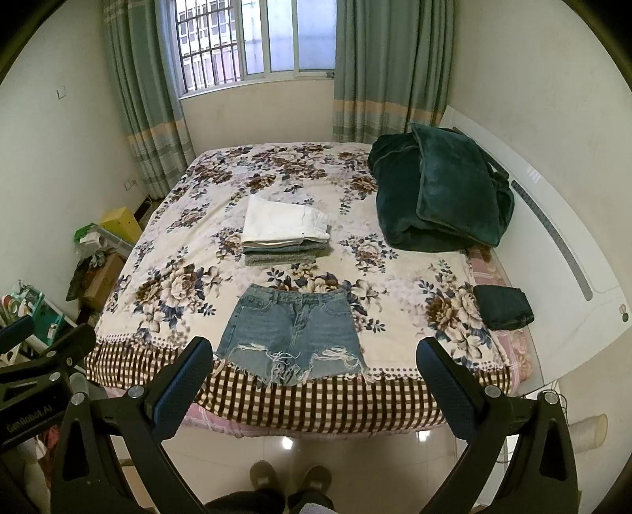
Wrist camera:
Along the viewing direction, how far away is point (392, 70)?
130.1 cm

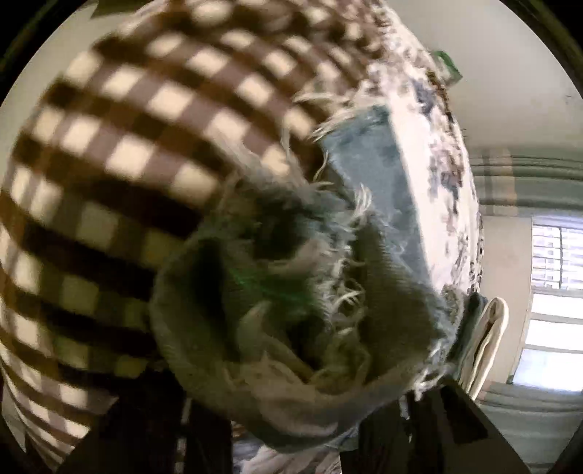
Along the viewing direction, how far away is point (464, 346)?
35.1 cm

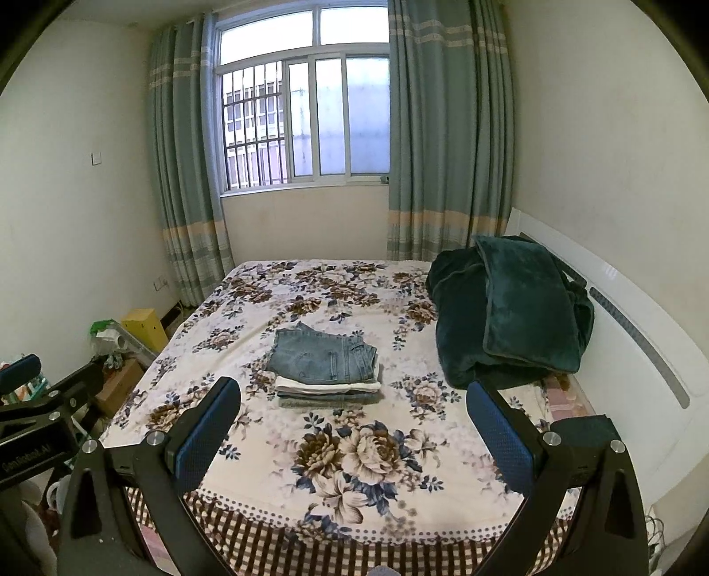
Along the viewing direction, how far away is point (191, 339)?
118.8 cm

